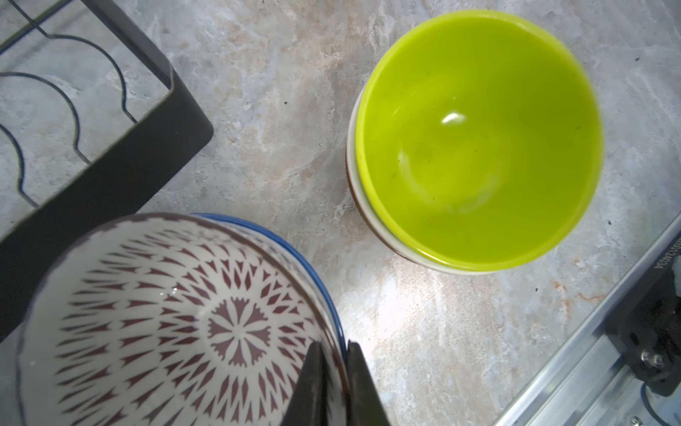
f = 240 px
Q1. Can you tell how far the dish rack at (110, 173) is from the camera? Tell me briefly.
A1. Estimated at 11.3 centimeters.

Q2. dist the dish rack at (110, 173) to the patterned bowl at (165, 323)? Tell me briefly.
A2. Best guess: 7.2 centimeters.

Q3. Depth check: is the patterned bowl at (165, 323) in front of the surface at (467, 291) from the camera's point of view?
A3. yes

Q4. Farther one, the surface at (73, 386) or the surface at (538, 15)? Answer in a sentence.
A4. The surface at (538, 15) is the farther one.

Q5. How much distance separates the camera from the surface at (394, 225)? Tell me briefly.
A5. About 11.1 centimeters from the camera.

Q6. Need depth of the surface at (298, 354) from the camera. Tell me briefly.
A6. 10.8 centimeters, roughly.

